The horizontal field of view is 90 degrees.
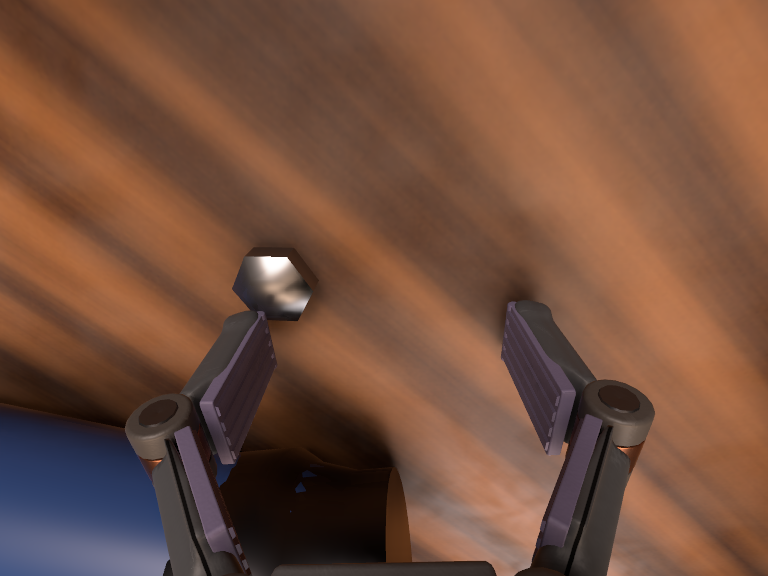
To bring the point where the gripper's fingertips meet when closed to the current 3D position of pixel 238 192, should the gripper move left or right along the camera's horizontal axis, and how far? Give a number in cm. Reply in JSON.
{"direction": "left", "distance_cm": 5.0}

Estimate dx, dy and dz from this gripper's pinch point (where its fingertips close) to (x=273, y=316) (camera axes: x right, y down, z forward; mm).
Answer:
(-41, -9, 2)

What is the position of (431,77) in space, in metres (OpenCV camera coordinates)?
(0.013, -0.058, 0.106)

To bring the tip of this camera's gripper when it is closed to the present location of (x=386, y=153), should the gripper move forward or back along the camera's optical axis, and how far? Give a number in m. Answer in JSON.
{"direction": "back", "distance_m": 0.018}

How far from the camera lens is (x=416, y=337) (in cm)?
14.9

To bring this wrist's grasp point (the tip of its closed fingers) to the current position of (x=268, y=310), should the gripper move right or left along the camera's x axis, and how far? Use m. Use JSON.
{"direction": "left", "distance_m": 0.042}

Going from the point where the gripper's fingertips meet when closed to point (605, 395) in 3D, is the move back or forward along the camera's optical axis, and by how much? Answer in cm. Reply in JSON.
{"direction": "back", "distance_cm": 4.5}

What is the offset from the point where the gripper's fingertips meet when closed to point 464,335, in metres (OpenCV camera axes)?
(0.030, -0.001, 0.012)

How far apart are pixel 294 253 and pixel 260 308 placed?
0.074ft

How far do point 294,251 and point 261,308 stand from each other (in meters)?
0.023

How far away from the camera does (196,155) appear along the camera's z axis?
0.123 m

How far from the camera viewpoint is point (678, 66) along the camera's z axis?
99 millimetres

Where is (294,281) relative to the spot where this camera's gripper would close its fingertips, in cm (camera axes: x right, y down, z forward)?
(-3.2, -2.1, -0.4)

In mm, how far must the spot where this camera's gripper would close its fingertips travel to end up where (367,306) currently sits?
17

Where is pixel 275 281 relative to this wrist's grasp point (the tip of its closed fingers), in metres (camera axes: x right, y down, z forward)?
(-0.037, -0.021, -0.007)

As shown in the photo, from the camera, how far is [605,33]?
9.7 centimetres

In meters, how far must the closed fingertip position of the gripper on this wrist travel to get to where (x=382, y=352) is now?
0.021

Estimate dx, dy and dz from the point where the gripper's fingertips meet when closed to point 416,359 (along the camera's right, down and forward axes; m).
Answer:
(0.012, 0.010, 0.020)

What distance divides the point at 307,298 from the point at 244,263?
0.024 meters

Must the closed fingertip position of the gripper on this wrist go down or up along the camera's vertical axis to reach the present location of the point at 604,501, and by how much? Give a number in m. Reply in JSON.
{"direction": "down", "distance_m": 0.023}
